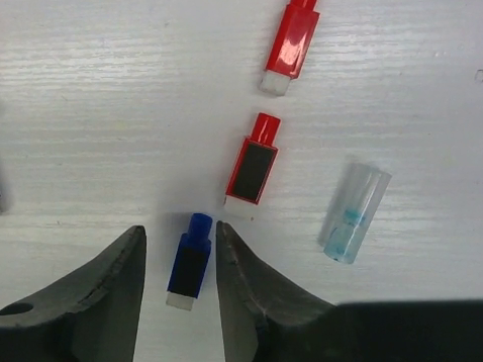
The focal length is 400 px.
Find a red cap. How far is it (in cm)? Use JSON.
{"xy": [267, 124], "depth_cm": 14.9}
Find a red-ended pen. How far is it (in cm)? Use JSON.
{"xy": [298, 23], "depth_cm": 13.7}
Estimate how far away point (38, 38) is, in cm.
15.5
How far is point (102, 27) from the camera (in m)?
0.15
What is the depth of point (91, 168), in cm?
16.5
